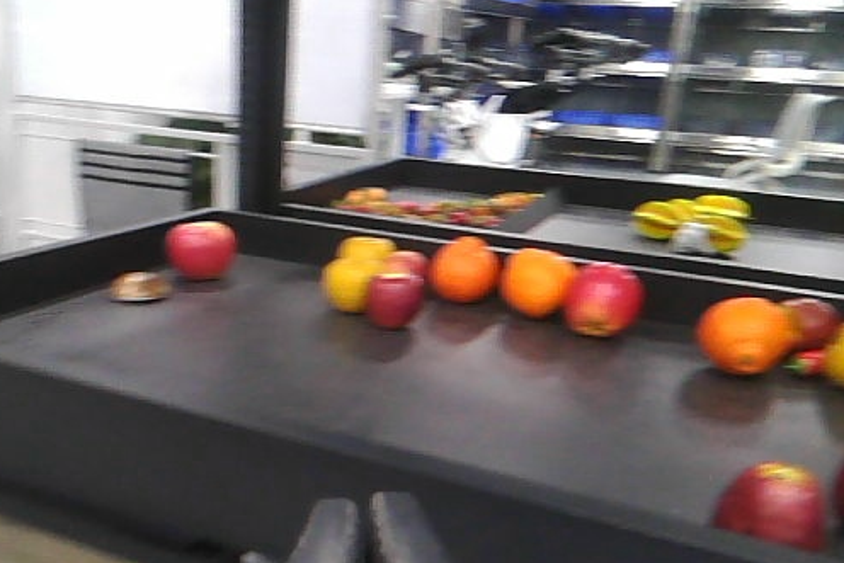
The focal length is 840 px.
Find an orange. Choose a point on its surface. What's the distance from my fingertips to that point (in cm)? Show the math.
Where the fingertips would meet: pixel (366, 554), depth ~ 12.0 cm
Orange: pixel (744, 332), depth ~ 96.4 cm
Forward = object depth - fingertip depth = 96.4 - 12.0 = 84.4 cm
Right of the fingertips ~ 43.1 cm
Down from the fingertips ~ -4.4 cm
Straight-line distance = sqrt(forward**2 + right**2 + down**2) = sqrt(84.4**2 + 43.1**2 + (-4.4)**2) = 94.9 cm
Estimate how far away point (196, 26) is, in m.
2.195
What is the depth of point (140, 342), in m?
1.006
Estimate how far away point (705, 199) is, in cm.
179.2
